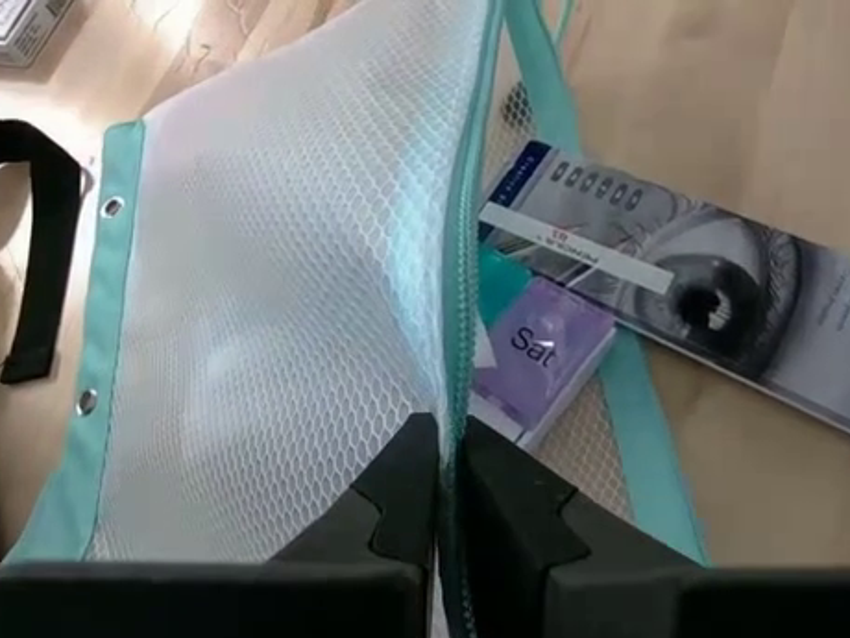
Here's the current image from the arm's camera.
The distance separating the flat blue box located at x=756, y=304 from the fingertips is 6.0 inches.
